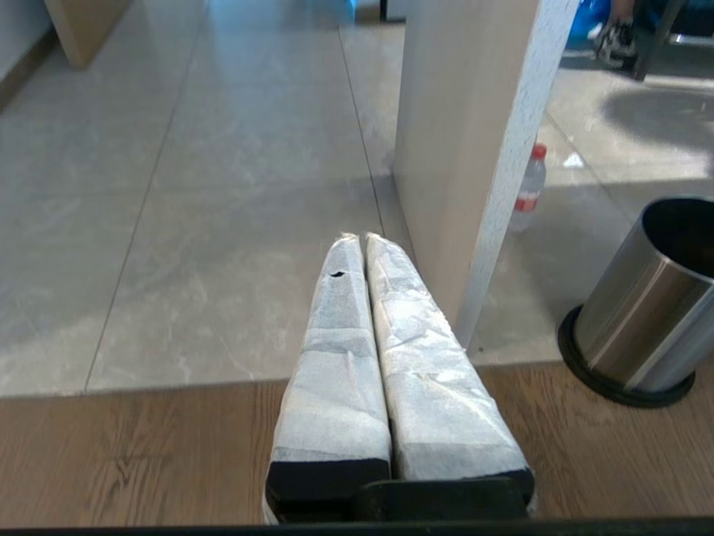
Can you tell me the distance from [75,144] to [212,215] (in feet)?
1.98

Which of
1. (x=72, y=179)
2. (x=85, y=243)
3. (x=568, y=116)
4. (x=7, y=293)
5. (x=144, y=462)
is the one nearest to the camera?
(x=144, y=462)

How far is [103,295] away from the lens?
1.01 meters

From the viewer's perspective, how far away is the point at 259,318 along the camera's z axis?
3.239 feet

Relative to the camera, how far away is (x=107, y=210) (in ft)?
4.00

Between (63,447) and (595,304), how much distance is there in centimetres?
94.4

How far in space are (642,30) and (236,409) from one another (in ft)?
6.28

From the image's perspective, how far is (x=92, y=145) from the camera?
4.707 feet

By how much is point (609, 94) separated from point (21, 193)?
1.88m

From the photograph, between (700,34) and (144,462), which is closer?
(144,462)

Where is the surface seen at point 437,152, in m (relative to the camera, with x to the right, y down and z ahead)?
(0.142, -0.207, 0.894)

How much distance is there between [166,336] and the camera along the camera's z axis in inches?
37.10

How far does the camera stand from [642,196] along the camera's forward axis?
4.344 ft

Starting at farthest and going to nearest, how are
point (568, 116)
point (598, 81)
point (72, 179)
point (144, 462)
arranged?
point (598, 81)
point (568, 116)
point (72, 179)
point (144, 462)

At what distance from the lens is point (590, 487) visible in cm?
78.4

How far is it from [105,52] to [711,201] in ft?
6.95

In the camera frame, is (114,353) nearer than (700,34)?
Yes

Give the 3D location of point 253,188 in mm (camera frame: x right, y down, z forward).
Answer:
(-282, -213, 1300)

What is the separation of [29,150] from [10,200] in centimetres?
26.5

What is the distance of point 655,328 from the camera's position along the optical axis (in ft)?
2.54

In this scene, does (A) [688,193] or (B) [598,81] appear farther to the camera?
(B) [598,81]

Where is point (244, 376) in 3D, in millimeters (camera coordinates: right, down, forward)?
(-212, 202, 890)

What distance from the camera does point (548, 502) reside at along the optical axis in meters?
0.76
